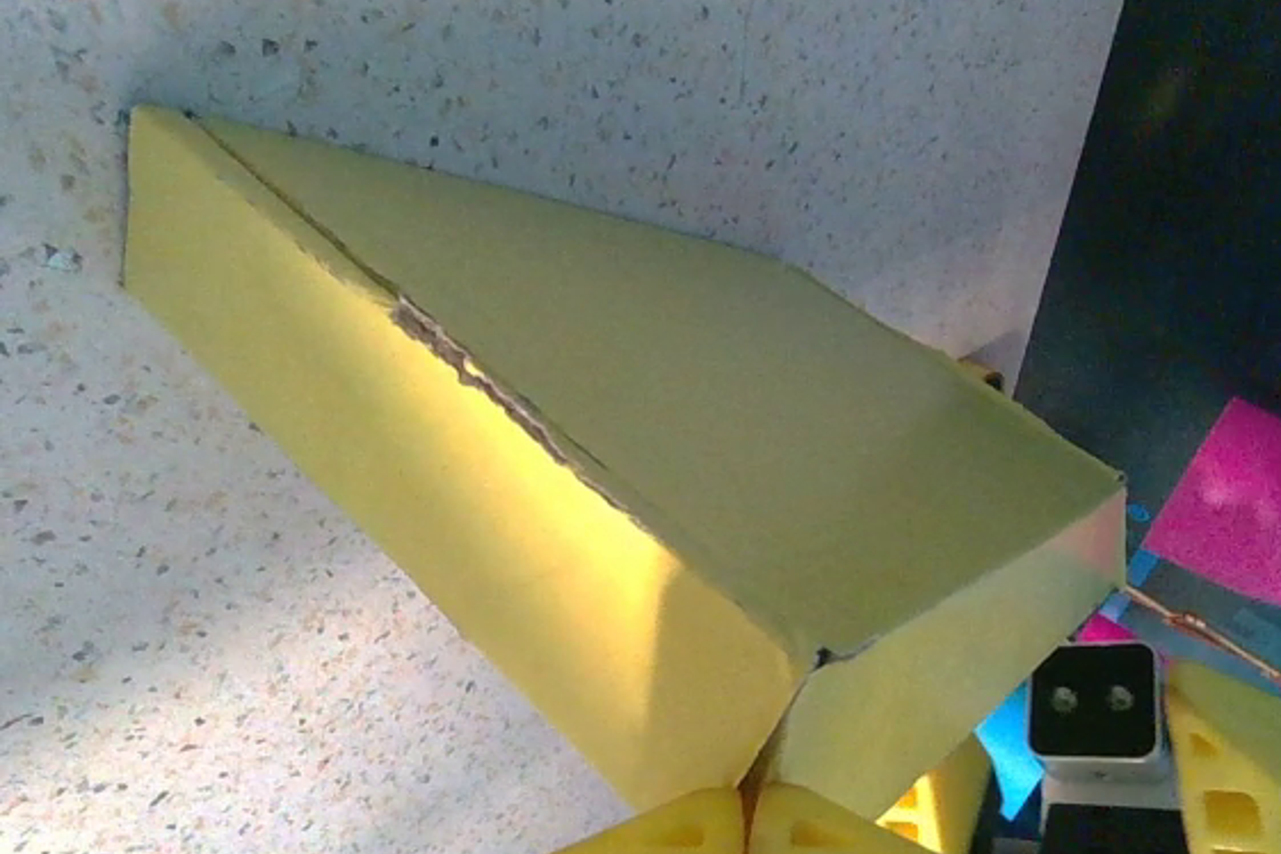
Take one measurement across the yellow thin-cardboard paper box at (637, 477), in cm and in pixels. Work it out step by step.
Real span: about 16.1 cm
Opposite edges: (130, 135), (983, 711)
Span in pixels = sqrt((983 - 130)^2 + (711 - 135)^2) = 1029 px
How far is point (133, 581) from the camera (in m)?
0.172
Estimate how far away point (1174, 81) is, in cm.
45.3
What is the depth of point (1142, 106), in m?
0.473
